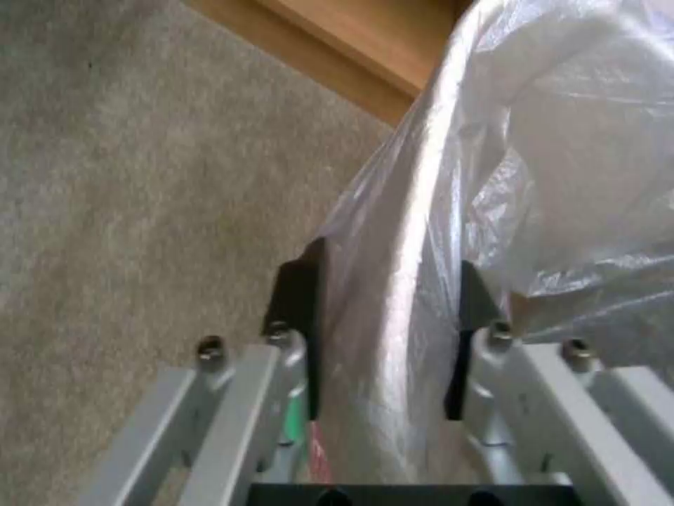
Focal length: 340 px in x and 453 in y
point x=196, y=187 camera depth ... 370 mm.
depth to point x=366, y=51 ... 421 mm.
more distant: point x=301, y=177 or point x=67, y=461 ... Point x=301, y=177.
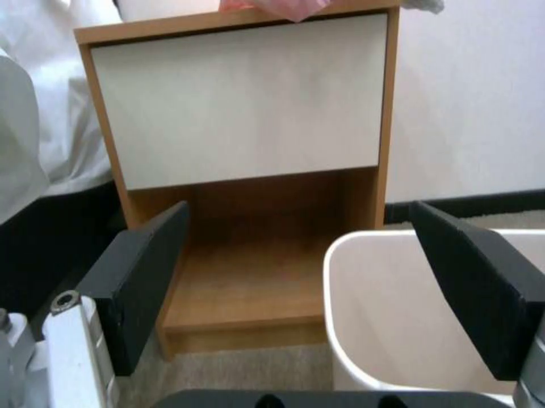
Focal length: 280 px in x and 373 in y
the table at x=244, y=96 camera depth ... 357 mm.
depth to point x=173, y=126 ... 374 mm.
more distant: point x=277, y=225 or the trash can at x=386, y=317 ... Point x=277, y=225.
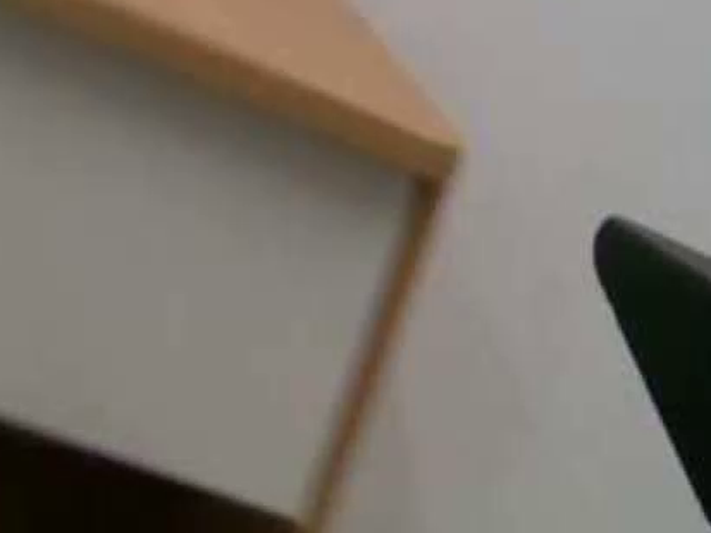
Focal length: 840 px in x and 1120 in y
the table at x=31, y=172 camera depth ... 340 mm.
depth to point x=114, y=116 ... 338 mm.
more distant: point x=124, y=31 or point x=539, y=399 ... Point x=539, y=399.
